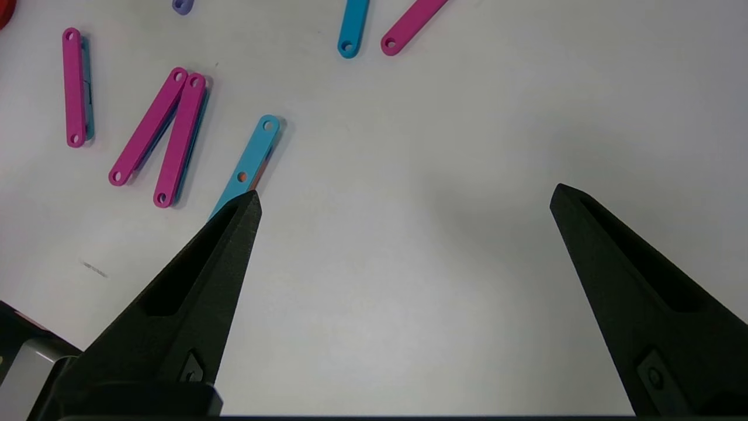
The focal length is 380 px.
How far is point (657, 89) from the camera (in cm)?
27.9
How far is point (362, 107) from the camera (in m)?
0.327
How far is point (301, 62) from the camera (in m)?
0.344
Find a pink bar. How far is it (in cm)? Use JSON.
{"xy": [167, 97], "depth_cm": 35.6}
